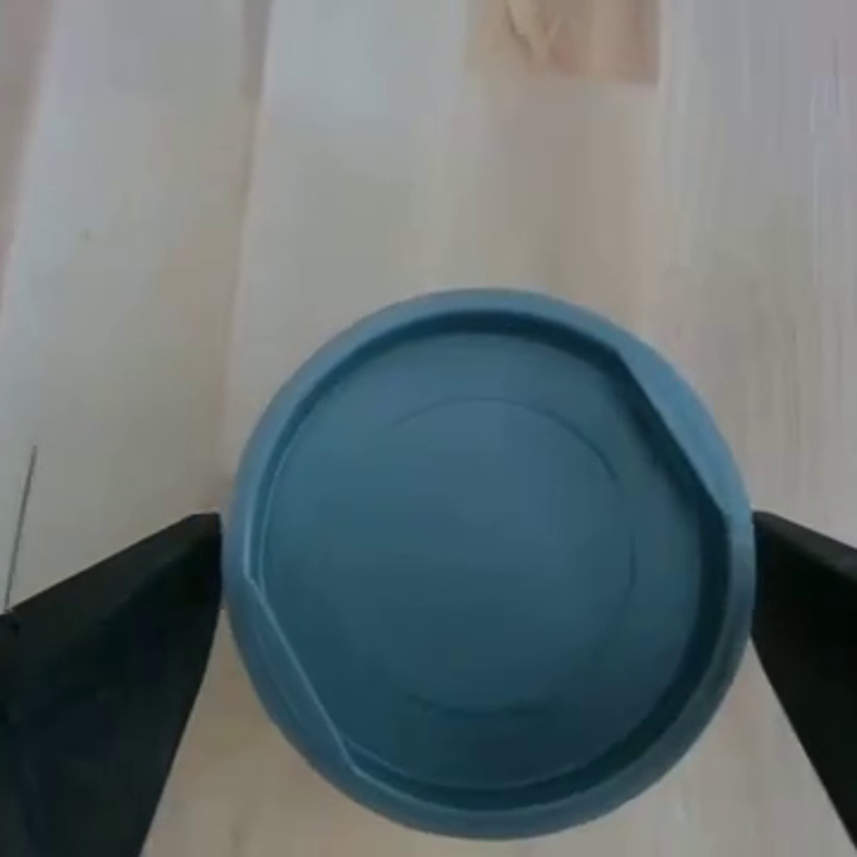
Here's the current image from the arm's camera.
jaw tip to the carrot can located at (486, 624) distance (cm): 1.8
